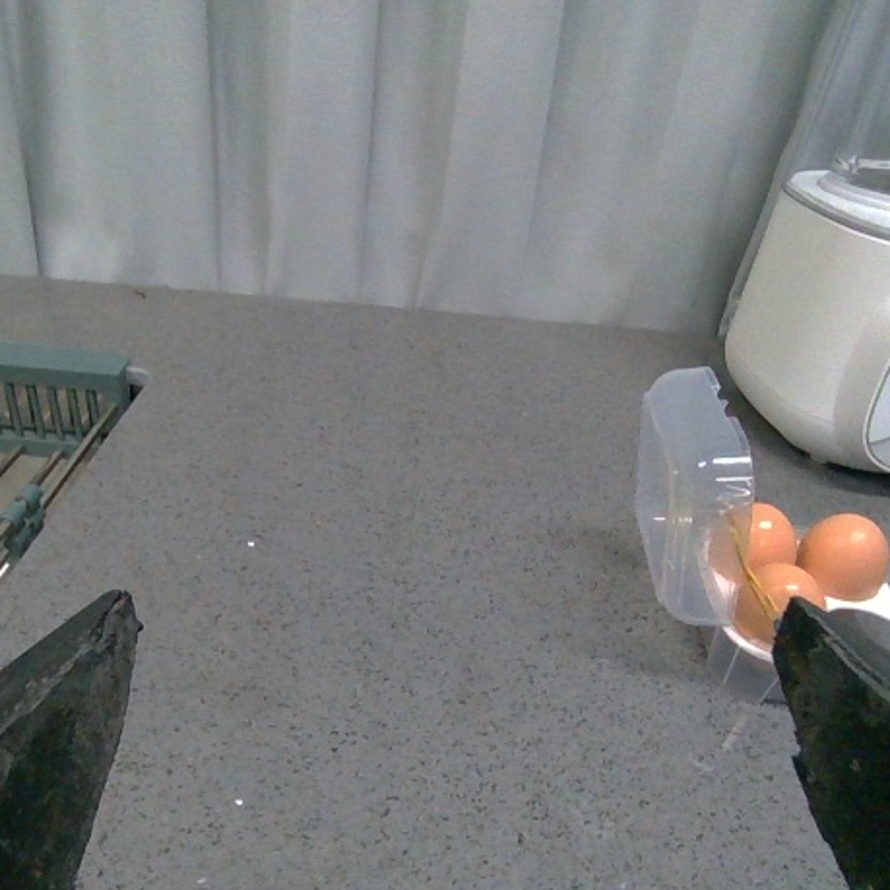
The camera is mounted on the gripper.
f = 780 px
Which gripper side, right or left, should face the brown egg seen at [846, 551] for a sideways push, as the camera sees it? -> right
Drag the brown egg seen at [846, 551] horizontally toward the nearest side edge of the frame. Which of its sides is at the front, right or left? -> right
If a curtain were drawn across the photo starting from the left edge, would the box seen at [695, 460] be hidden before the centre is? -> no
